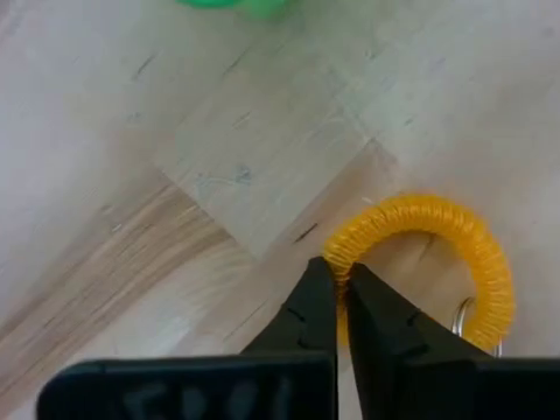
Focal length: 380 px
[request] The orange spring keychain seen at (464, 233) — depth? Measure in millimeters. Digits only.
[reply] 97
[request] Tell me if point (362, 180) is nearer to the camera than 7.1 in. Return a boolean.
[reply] true
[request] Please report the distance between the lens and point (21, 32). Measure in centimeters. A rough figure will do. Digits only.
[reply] 11
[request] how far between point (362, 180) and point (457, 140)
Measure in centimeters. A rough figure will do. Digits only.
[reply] 3
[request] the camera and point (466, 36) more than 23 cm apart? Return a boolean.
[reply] false
